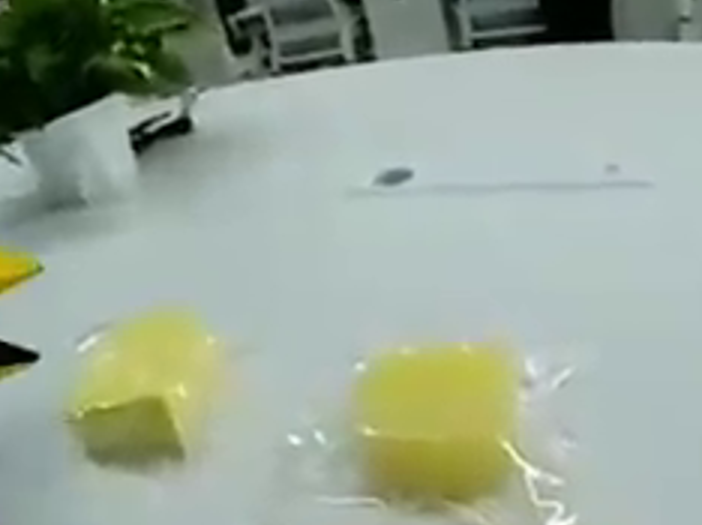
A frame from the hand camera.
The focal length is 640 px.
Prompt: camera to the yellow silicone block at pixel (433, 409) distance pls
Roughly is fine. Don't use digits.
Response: twenty-eight centimetres

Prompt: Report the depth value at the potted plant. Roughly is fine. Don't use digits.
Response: sixty-nine centimetres

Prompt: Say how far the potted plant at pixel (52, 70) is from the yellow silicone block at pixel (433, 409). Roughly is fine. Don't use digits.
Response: sixty-five centimetres

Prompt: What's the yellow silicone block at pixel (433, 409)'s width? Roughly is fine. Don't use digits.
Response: seven centimetres

